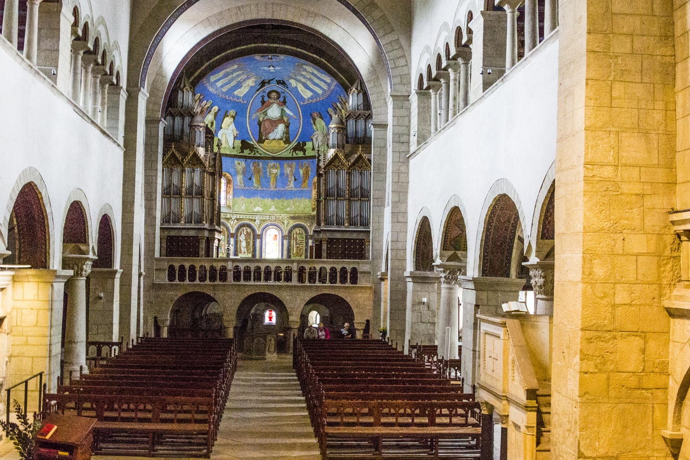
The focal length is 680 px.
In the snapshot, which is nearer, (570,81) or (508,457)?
(570,81)

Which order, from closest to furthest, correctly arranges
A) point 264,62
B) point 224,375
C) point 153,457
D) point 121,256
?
point 153,457
point 224,375
point 121,256
point 264,62

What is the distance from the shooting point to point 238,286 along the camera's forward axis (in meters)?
27.1

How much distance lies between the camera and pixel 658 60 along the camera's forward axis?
264 inches

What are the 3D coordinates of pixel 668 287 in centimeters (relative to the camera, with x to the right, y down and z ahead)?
(305, 54, 653)

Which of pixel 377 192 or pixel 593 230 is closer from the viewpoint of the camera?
pixel 593 230

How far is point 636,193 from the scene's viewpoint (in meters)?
6.55

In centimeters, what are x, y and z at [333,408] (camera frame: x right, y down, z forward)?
(-20, 300, 1146)

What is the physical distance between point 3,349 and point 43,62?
6.06 m

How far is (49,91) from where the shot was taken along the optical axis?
13445mm

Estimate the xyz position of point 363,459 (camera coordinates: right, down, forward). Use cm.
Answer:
(28, 358, 1065)

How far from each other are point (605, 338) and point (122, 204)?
16.9 metres

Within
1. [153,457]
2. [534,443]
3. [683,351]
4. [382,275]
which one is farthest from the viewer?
[382,275]

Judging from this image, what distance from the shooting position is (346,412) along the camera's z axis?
11.6m

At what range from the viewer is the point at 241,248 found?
1333 inches

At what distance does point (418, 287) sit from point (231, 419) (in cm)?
820

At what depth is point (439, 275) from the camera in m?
19.2

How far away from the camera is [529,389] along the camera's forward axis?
728 cm

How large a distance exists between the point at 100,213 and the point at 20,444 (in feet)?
35.8

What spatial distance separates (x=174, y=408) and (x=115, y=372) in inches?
115

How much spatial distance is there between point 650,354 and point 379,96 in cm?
2074

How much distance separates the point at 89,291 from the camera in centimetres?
2049

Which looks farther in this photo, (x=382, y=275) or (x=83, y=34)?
(x=382, y=275)
